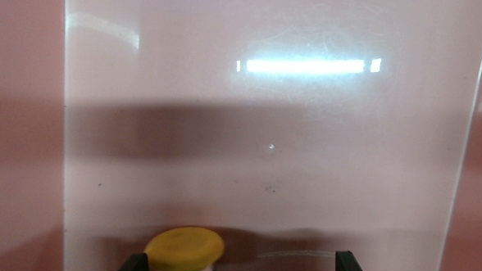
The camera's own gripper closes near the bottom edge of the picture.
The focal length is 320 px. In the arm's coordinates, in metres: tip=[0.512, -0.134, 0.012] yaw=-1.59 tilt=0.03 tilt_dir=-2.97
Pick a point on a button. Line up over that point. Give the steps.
Button: at (186, 264)
Going straight down, the gripper lands at: (244, 245)
Offset right in the picture ≈ -0.024 m
Offset up in the picture ≈ 0.010 m (as if seen from straight overhead; perspective puts the point's pixel below the landing spot)
Picture right, in the arm's axes = (cos(yaw), sin(yaw)) = (cos(-1.59), sin(-1.59)) = (-0.019, -1.000)
Picture up, in the arm's axes = (-sin(yaw), cos(yaw)) = (1.000, -0.019)
Move = offset right × picture right + offset up × picture up = -0.024 × (-0.019, -1.000) + 0.010 × (1.000, -0.019) = (0.010, 0.024) m
Goal = tip + move = (0.512, -0.134) + (0.010, 0.024) = (0.522, -0.110) m
Length of the move = √(0.010² + 0.024²) = 0.026 m
Lined up to begin with (within 0.02 m)? 0.026 ≥ 0.02, so no
